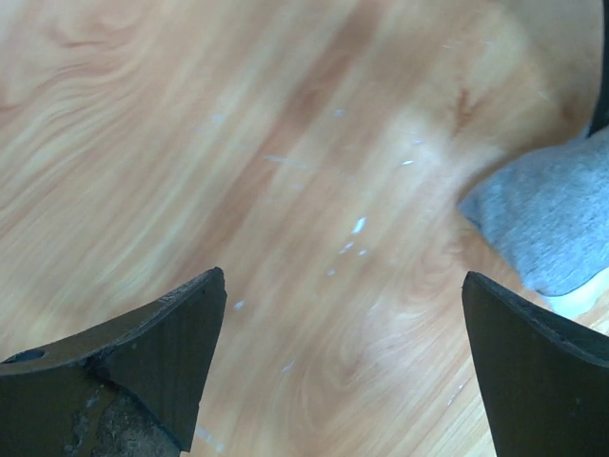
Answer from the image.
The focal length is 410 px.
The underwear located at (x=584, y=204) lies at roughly fifteen centimetres from the camera.
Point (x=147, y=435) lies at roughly nine centimetres from the camera.
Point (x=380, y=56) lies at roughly nineteen centimetres from the camera.
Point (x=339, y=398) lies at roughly twenty-one centimetres from the camera.
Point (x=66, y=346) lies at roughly nine centimetres from the camera.
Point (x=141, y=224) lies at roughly twenty centimetres from the camera.
